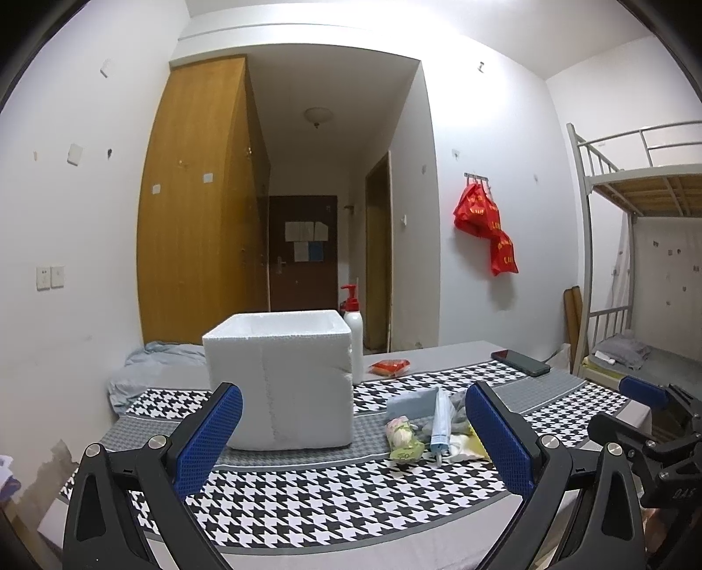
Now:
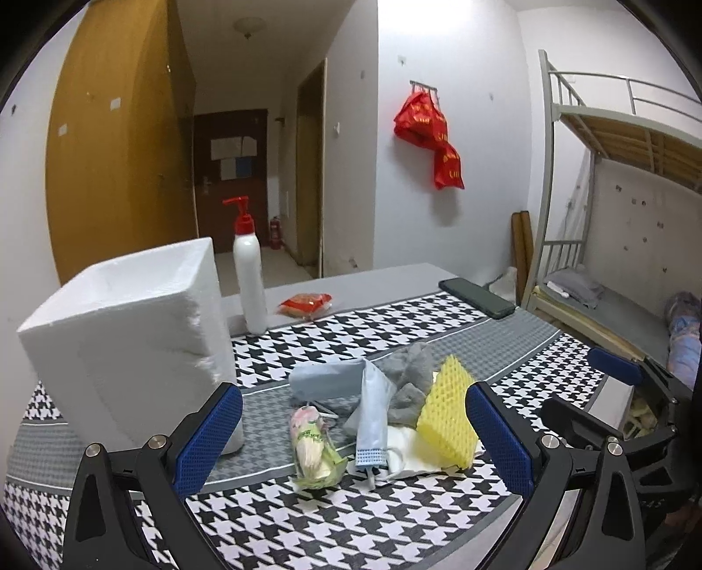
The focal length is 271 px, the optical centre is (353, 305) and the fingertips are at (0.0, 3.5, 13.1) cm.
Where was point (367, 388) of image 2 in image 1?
[439, 402]
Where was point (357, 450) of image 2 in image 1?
[432, 436]
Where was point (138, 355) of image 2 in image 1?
[310, 367]
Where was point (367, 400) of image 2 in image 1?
[438, 408]
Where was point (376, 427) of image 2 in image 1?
[444, 424]
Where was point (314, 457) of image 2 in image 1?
[406, 437]
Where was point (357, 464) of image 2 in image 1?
[431, 446]
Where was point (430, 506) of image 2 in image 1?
[476, 477]
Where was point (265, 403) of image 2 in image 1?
[365, 422]
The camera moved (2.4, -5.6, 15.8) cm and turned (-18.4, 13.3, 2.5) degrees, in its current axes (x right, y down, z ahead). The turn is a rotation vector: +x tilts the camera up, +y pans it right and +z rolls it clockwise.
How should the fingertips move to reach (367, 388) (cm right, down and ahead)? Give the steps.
In image 1: (439, 402)
Lens distortion: too large to triangulate
Depth by eye ≈ 21.0 cm
Right of the camera ≈ 1.2 cm
Down from the camera ≈ 6.7 cm
Offset = (right, down, depth) − fingertips = (1.2, 6.7, 21.0) − (0.0, 3.5, 13.1) = (1.2, 3.2, 7.9) cm
If I closed now, would that point be between the fingertips? no
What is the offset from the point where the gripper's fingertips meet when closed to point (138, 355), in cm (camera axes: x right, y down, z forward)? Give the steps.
In image 1: (310, 367)
Lens distortion: too large to triangulate
Depth by eye ≈ 13.5 cm
Right of the camera ≈ -14.2 cm
Down from the camera ≈ 3.3 cm
Offset = (right, down, depth) − fingertips = (-14.2, 3.3, 13.5) − (0.0, 3.5, 13.1) = (-14.2, -0.2, 0.4) cm
If I closed now, would that point be between the fingertips? no
